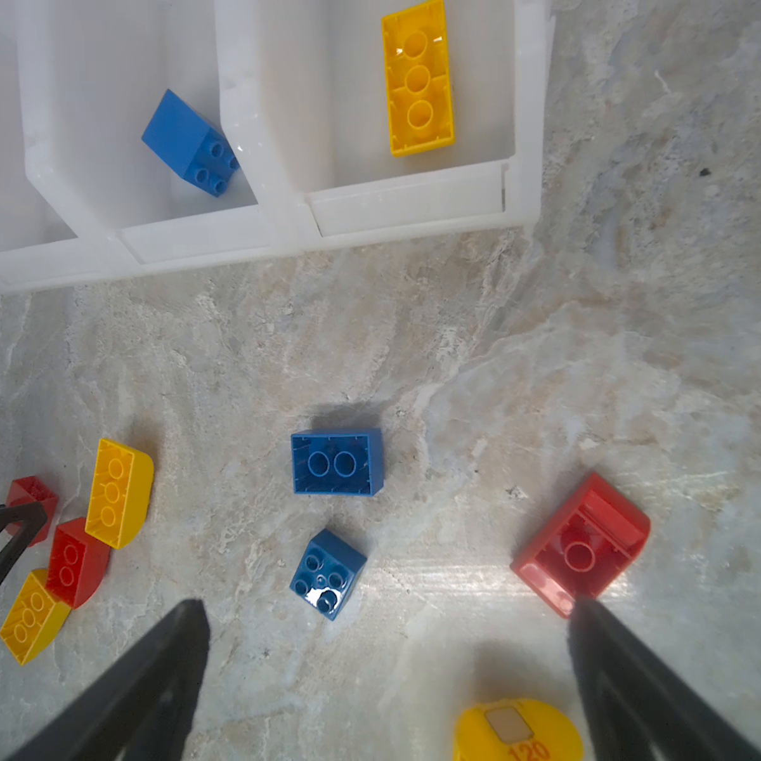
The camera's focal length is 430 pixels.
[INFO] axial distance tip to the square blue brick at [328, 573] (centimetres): 10.8
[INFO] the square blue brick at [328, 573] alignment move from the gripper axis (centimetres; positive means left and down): 3.2, 11.2
